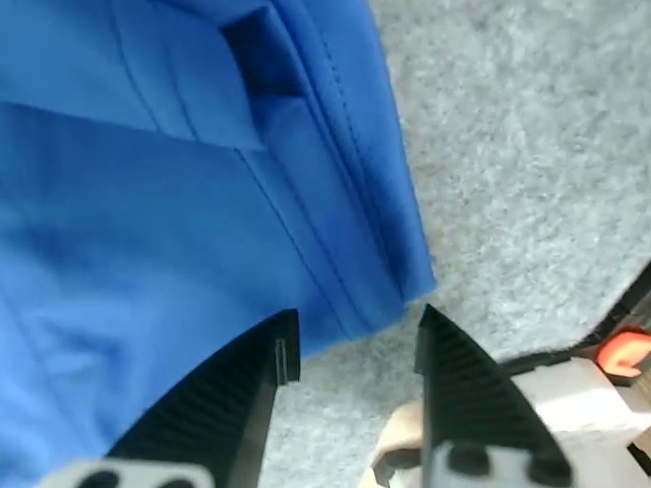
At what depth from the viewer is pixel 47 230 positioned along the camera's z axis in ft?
0.34

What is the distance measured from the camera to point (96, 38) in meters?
0.08

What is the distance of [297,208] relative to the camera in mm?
112

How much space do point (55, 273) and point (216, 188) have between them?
0.04m

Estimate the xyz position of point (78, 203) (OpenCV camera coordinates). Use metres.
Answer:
(-0.055, -0.009, 0.104)

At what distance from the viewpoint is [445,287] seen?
143mm

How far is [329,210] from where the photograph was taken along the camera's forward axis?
0.11 m

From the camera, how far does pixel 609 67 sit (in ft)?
0.36

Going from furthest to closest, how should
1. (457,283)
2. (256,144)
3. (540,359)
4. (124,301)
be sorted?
(540,359) > (457,283) > (124,301) > (256,144)

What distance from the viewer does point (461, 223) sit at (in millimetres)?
130

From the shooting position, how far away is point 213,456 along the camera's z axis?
81 millimetres

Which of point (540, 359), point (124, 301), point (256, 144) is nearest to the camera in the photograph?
point (256, 144)

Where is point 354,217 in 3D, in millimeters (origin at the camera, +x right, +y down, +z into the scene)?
(8, -7, 115)

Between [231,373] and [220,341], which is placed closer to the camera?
[231,373]

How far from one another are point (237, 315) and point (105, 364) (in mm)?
38

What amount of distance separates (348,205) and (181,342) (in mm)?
61

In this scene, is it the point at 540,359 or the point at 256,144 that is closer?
the point at 256,144

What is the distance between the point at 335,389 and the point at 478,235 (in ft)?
0.24

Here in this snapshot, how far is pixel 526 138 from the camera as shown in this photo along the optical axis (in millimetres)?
119

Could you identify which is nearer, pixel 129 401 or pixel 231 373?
pixel 231 373

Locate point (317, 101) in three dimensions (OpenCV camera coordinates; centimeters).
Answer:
(-0.1, -3.2, 10.2)

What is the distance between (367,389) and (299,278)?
6.3cm

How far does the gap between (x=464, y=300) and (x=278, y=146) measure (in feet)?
0.27
